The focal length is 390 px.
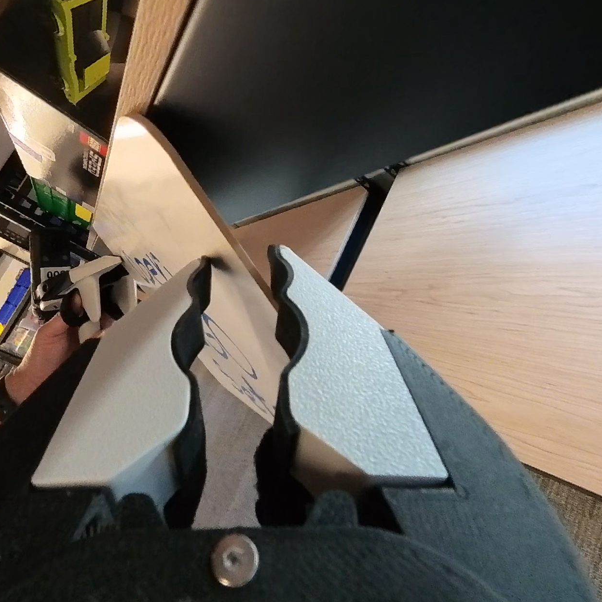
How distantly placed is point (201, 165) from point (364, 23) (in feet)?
0.284

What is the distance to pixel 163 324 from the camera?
93mm

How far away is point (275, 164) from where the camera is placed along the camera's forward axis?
11.1cm

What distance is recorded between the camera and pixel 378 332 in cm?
9.9

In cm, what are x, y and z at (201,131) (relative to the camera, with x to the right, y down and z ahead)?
(-3.1, -5.1, 11.1)

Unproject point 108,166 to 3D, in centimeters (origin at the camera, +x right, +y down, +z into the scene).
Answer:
(-9.0, -6.2, 16.6)

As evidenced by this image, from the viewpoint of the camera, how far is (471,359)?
666 mm

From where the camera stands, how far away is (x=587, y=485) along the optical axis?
48.9cm

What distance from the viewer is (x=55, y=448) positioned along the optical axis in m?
0.063

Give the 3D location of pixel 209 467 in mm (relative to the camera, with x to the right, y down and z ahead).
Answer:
(-319, 549, 1269)

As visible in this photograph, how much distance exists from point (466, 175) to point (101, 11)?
32.31 inches

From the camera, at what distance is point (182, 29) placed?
0.250 ft

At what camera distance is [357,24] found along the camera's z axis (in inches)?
2.36

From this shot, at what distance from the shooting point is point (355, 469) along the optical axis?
0.223 feet

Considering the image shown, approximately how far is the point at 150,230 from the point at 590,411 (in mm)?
551
